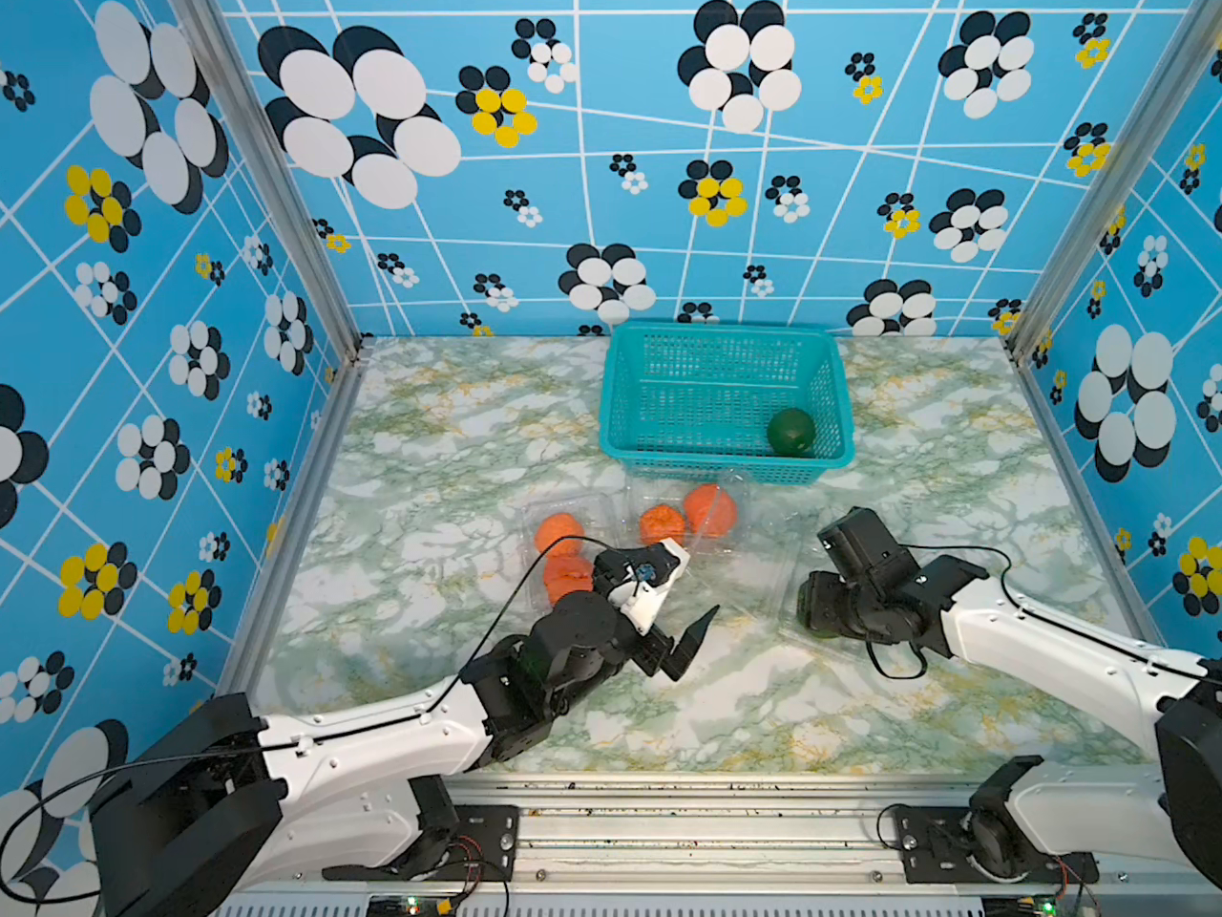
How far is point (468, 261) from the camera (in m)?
1.15
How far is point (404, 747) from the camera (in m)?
0.52
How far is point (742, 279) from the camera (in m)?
1.17
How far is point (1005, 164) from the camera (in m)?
1.00
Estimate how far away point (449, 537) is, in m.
0.99
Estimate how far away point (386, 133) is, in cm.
97.0
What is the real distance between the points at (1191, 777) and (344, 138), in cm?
109.8
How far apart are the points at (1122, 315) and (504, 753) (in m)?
1.00
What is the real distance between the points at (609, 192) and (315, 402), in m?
0.60
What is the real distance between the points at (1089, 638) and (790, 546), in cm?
47.4
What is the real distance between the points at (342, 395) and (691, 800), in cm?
84.5
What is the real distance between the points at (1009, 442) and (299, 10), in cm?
115.1
